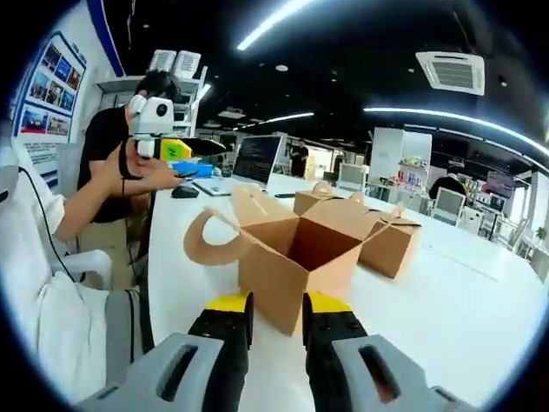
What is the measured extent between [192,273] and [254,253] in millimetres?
118

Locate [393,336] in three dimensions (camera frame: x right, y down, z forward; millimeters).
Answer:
(129, 143, 129)

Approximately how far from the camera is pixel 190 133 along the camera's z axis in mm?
1795

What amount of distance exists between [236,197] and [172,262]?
0.457 ft

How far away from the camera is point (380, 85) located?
2371mm

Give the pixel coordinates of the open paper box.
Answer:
[296, 258]

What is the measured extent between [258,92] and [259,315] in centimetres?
462.2

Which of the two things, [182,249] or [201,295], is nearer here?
[201,295]

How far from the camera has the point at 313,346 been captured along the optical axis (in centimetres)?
5.9

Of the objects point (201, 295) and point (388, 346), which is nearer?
point (388, 346)

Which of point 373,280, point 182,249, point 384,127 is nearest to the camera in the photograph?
point 373,280

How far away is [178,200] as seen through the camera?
54.2 centimetres

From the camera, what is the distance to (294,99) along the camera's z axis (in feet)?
13.047

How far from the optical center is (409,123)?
3.556 m

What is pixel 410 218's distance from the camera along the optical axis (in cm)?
64.8

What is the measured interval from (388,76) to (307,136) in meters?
3.433

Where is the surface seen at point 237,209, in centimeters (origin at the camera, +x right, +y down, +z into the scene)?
(-4.4, 0.5, 21.5)

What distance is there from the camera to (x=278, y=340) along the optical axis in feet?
0.454
